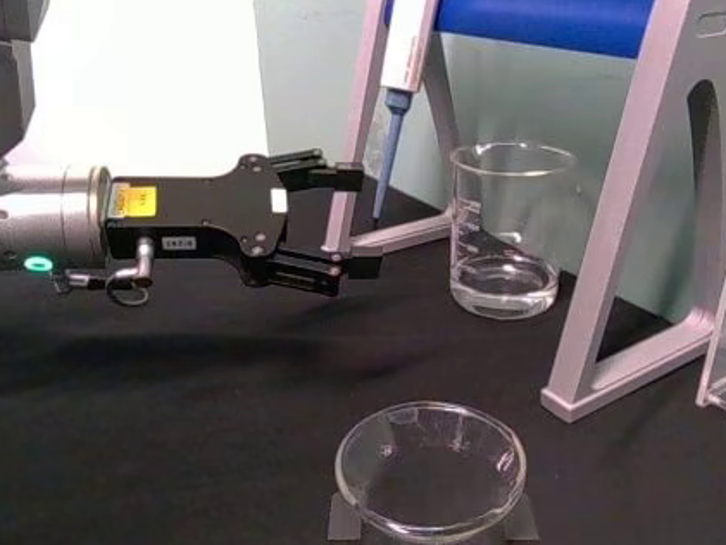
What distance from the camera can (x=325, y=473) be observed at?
36.6 centimetres

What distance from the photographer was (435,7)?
49.0 cm

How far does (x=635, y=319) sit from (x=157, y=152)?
31.04 inches

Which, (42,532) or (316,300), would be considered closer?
(42,532)

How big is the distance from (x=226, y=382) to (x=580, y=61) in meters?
0.36

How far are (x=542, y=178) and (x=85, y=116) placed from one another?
30.19 inches

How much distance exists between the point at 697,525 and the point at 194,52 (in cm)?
92.4

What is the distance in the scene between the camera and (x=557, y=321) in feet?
1.67

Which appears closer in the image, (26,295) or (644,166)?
(644,166)

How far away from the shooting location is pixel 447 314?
52.3cm

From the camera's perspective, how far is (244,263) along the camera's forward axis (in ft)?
1.22

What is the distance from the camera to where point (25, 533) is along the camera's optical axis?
1.103 ft

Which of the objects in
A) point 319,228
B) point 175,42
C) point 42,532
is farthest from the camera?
point 175,42

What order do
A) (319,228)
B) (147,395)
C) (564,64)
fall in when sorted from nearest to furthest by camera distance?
(147,395), (564,64), (319,228)

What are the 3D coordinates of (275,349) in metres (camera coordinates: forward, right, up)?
(0.486, -0.062, -0.055)

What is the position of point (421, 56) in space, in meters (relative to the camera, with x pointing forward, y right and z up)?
(0.497, 0.043, 0.157)

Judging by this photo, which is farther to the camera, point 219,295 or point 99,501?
point 219,295

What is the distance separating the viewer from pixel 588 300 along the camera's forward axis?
383mm

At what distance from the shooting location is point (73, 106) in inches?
38.95

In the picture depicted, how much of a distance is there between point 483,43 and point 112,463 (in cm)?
47.0

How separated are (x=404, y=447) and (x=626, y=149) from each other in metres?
0.26

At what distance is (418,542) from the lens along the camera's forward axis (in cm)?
13.5

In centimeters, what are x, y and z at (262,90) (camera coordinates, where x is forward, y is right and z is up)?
(107.4, -15.4, 28.1)
